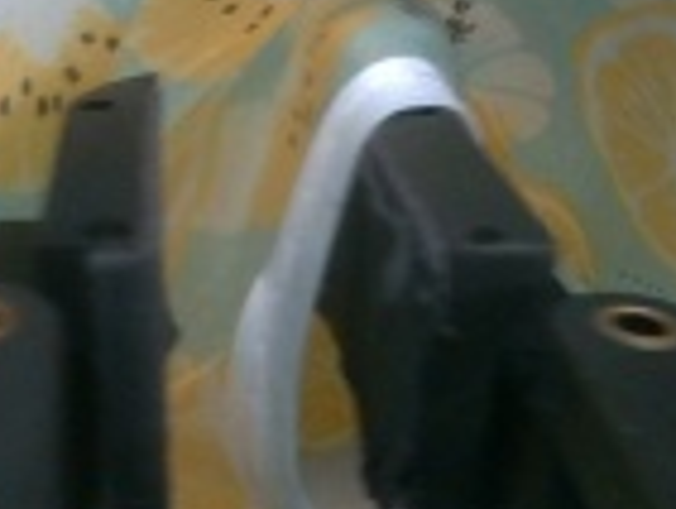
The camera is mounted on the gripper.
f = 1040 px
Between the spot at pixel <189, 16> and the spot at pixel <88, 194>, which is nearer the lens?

The spot at pixel <88, 194>

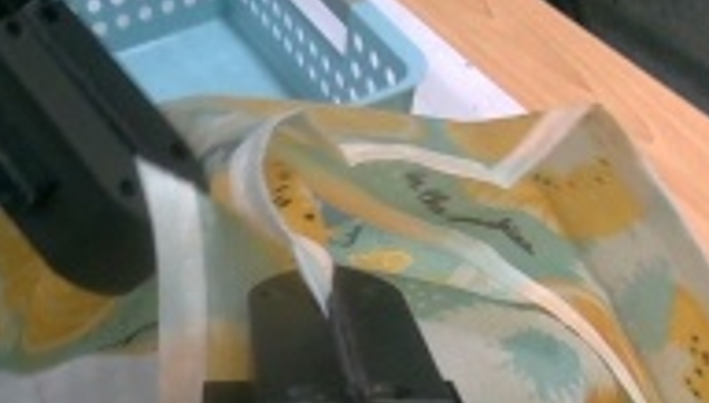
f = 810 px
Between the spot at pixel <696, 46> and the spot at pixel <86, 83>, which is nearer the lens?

The spot at pixel <86, 83>

